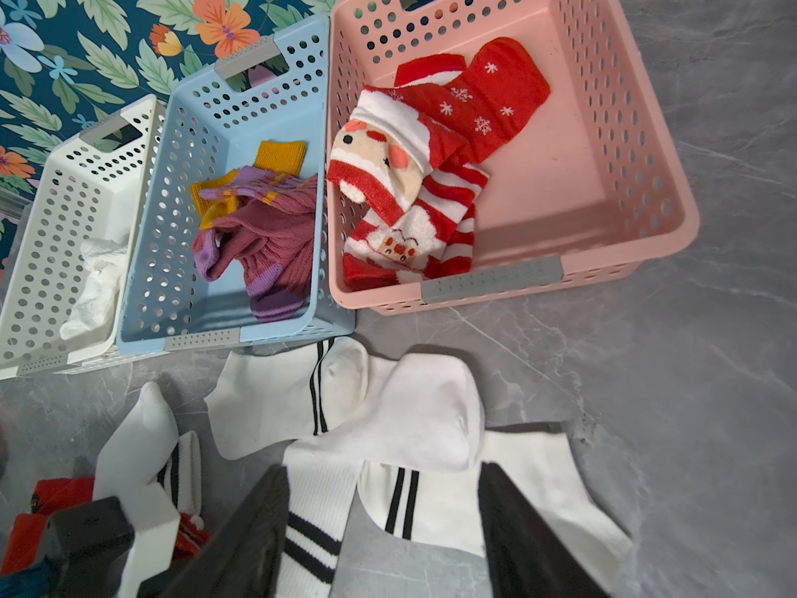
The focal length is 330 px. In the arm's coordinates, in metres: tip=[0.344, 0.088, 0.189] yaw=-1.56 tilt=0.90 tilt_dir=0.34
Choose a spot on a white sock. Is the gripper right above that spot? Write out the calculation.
White sock: pixel (280, 397)
Going straight down, the gripper lands at: (466, 452)
Error right in the picture: about -0.168 m
Error up in the picture: about 0.041 m
Picture right, in the arm's axes = (cos(yaw), sin(yaw)) = (cos(-1.56), sin(-1.56)) = (0.011, -1.000)
Picture up, in the arm's axes = (-sin(yaw), cos(yaw)) = (1.000, 0.011)
Move = error right * picture right + error up * picture up = -0.168 * (0.011, -1.000) + 0.041 * (1.000, 0.011) = (0.039, 0.168) m
New position = tip + move = (0.344, 0.088) + (0.039, 0.168) = (0.383, 0.256) m
Distance to move = sqrt(0.039^2 + 0.168^2) = 0.172 m
Lined up (within 0.02 m)? 0.172 >= 0.02, so no
